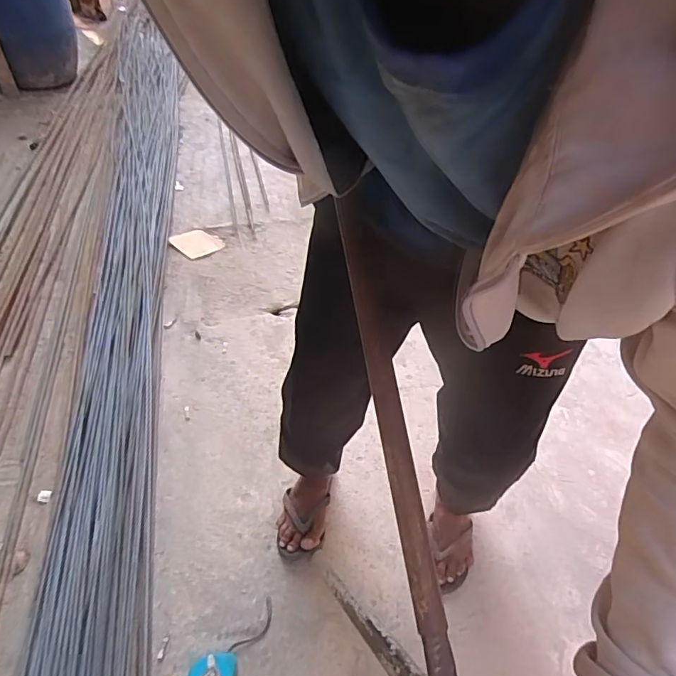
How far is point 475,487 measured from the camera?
2.275ft

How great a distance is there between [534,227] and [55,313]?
156.6 centimetres

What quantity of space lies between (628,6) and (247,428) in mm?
1163

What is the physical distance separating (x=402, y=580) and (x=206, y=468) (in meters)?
0.501

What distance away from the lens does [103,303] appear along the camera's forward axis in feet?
4.802

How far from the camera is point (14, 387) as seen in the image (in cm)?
124.8

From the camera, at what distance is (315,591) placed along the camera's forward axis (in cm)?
94.0

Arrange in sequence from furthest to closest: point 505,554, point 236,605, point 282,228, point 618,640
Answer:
point 282,228 → point 505,554 → point 236,605 → point 618,640

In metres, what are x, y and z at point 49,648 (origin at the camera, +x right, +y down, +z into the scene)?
(-0.464, 0.502, 0.787)

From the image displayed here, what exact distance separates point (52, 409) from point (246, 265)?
777 millimetres

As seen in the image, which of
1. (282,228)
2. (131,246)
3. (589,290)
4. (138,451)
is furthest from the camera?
(282,228)

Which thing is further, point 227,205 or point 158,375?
point 227,205

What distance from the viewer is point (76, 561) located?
35.32 inches

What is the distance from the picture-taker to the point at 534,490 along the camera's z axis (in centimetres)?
109.4

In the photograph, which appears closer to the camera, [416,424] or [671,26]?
[671,26]

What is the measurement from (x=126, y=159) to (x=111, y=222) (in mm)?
538

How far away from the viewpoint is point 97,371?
49.78 inches

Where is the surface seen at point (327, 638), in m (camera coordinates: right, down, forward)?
(-0.019, 0.554, 0.874)

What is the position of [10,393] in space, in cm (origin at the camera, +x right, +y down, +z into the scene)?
(-80.9, 14.0, 123.3)

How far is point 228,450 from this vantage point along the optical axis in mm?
1161

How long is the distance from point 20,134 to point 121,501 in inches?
83.34

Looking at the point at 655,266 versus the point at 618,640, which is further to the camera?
the point at 618,640

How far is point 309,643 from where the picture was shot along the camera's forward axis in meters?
0.867
